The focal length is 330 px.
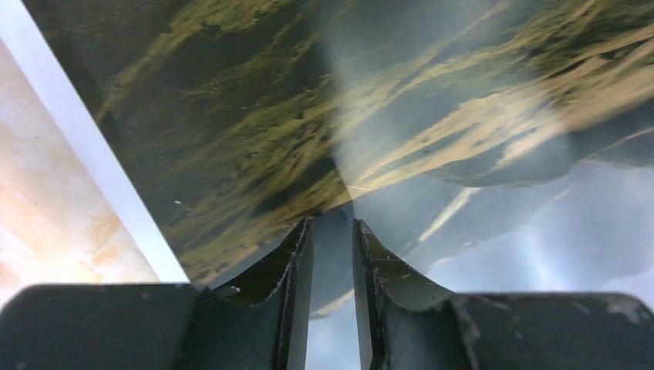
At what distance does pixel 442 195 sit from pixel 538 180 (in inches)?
1.90

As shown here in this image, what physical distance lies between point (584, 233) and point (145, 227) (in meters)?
0.23

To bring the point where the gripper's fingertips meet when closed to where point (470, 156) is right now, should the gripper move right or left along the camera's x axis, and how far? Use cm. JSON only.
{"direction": "right", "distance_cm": 6.4}

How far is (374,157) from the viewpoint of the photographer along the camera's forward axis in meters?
0.15

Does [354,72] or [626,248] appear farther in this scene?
[626,248]

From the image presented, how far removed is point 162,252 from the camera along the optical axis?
0.520 ft

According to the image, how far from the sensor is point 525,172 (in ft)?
0.52

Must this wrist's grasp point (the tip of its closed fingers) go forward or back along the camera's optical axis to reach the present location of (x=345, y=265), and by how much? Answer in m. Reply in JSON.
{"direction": "forward", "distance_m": 0.021}

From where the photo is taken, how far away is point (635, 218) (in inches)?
7.03

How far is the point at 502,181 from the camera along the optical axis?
0.16 metres

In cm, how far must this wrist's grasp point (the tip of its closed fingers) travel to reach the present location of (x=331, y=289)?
4.4

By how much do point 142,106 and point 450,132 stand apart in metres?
0.13

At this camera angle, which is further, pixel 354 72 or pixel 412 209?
pixel 412 209

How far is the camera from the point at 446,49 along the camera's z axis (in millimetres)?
137

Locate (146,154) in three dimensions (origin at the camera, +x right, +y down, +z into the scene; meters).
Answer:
(-0.079, -0.013, 0.140)

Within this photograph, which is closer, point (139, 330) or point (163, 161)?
point (139, 330)

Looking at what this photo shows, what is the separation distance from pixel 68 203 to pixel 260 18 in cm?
11.5

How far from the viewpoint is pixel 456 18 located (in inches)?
5.26

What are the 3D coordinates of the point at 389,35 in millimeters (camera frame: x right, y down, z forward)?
(23, -60, 133)

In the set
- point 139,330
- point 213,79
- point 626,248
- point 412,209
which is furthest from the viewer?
point 626,248

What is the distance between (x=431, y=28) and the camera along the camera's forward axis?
0.13m

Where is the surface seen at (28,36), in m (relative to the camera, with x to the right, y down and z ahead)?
(-0.111, -0.054, 0.120)

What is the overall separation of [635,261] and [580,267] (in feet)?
0.11

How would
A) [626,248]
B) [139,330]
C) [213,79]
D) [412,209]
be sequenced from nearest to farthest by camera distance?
[139,330]
[213,79]
[412,209]
[626,248]

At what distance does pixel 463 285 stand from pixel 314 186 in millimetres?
103

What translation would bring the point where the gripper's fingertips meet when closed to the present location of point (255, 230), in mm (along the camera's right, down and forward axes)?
(-37, 2, 10)

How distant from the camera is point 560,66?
0.14 meters
